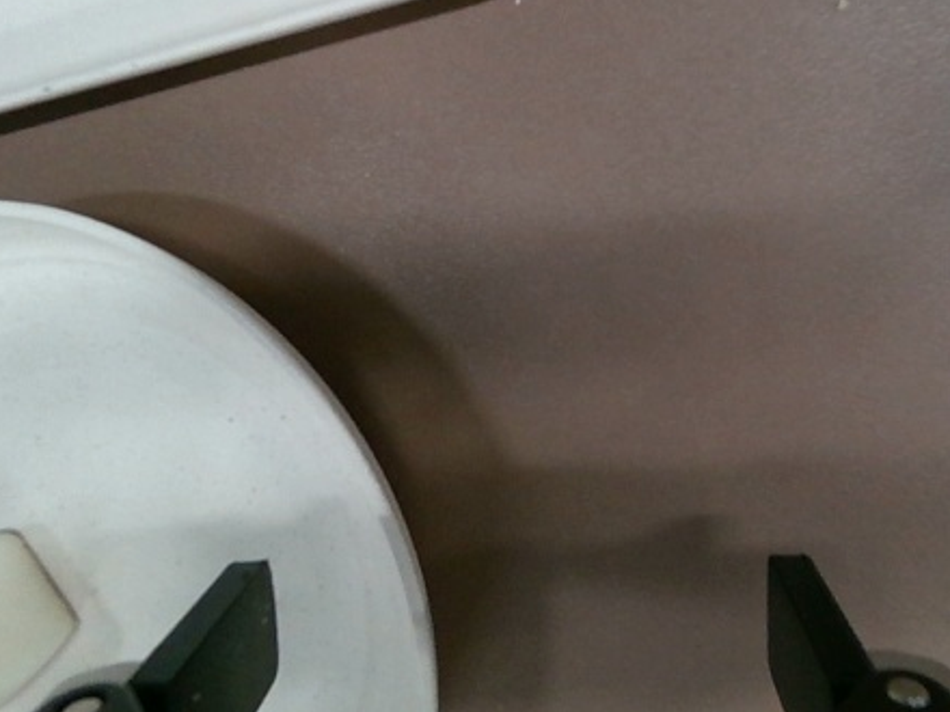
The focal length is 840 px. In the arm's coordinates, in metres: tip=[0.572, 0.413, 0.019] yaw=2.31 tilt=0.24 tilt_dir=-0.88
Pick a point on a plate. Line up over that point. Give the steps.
Plate: pixel (85, 395)
Going straight down, the gripper lands at: (546, 534)
Offset right in the picture: about -0.111 m
Offset up in the picture: about 0.028 m
Picture right, in the arm's axes = (cos(yaw), sin(yaw)) = (cos(2.31), sin(2.31)) = (-0.674, 0.739)
Picture up, in the arm's axes = (-sin(yaw), cos(yaw)) = (-0.739, -0.674)
Move = offset right * picture right + offset up * picture up = -0.111 * (-0.674, 0.739) + 0.028 * (-0.739, -0.674) = (0.054, -0.101) m
New position = tip + move = (0.572, 0.413) + (0.054, -0.101) = (0.626, 0.312) m
Distance to move = sqrt(0.054^2 + (-0.101)^2) = 0.115 m
Already lined up (within 0.02 m)? 0.115 >= 0.02, so no
